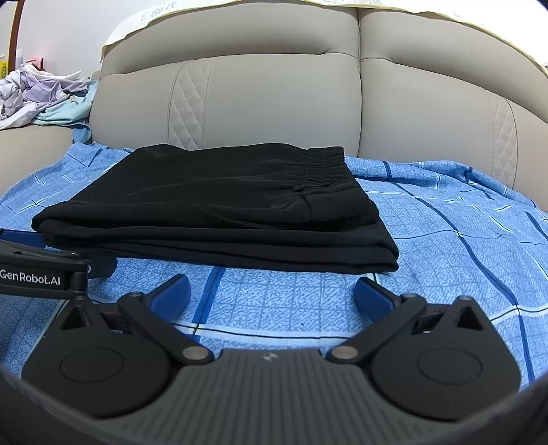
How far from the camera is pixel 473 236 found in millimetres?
197

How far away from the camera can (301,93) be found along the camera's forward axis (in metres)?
0.433

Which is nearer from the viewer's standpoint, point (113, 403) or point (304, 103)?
point (113, 403)

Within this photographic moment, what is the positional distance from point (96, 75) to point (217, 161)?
0.814m

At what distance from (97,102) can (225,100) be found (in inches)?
15.89

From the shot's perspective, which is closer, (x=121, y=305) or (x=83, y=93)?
(x=121, y=305)

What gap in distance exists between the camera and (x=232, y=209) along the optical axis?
0.567ft

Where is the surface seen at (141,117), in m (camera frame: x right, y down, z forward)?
(-0.289, -0.232, 0.477)

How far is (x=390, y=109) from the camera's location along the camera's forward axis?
16.33 inches

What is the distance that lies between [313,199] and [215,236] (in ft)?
0.234

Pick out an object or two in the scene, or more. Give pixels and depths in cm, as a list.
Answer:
- blue cloth [445,246]: 18.2 cm

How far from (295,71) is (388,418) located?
0.516 meters

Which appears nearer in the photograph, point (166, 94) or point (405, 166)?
point (405, 166)

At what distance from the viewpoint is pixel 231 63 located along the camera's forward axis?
44.2 cm

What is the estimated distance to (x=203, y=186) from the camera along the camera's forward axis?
237 mm

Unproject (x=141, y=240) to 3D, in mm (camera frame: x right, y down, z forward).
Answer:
(-95, 13, 168)

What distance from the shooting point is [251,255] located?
0.548ft

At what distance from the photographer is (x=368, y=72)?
0.429 m
